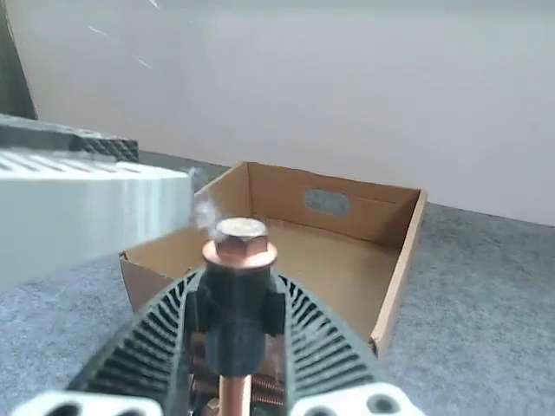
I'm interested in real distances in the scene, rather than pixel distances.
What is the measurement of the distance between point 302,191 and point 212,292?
1.002 feet

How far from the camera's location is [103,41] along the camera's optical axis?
0.532 m

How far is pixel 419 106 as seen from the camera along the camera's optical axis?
41.0 centimetres

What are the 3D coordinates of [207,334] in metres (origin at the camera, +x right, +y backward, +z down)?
(-0.023, -0.116, 0.037)

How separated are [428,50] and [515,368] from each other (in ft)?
0.941

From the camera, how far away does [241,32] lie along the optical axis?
1.473ft

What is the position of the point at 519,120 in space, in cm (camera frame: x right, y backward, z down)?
(22.6, -37.8, -8.5)

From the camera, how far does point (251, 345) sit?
0.374 ft

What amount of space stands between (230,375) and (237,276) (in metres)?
0.035

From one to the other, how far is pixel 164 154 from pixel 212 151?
0.089 m

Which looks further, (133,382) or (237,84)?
(237,84)

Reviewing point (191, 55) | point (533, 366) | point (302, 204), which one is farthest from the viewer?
point (191, 55)

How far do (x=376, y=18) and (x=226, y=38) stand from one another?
0.576ft

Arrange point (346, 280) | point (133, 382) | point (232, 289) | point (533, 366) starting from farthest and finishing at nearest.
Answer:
point (346, 280) → point (533, 366) → point (232, 289) → point (133, 382)

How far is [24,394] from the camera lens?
26.6 centimetres

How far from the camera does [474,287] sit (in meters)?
0.339

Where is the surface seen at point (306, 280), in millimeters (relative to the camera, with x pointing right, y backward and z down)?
(20, -356, 66)

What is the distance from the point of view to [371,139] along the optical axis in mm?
448

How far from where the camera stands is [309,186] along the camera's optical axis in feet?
1.320

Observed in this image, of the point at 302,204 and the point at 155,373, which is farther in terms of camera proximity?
the point at 302,204

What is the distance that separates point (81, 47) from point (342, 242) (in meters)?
0.460

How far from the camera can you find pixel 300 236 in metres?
0.417

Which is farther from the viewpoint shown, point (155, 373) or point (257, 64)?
point (257, 64)
